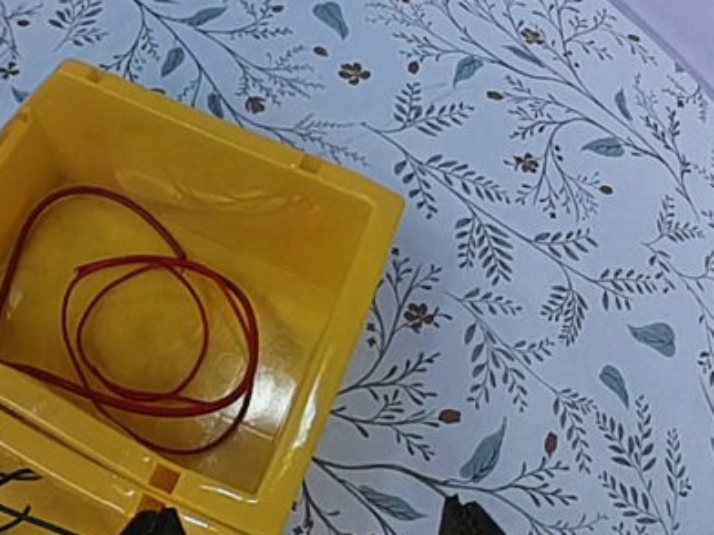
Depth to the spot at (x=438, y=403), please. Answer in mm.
264 mm

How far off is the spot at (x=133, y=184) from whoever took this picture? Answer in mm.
253 mm

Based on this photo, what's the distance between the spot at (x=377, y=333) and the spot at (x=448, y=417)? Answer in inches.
1.9 in

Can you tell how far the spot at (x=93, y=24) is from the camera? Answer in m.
0.314 m

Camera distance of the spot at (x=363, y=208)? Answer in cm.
20.7 cm

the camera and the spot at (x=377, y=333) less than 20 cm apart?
no

